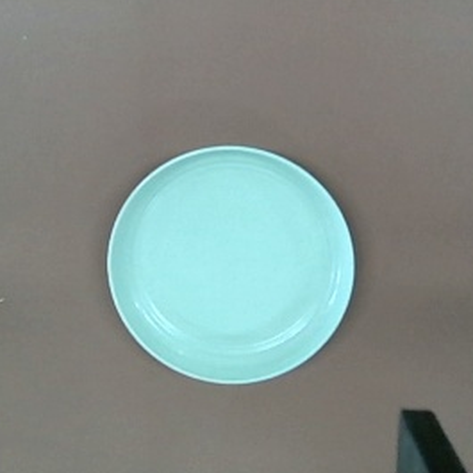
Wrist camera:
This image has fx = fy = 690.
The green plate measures 0.200 m across.
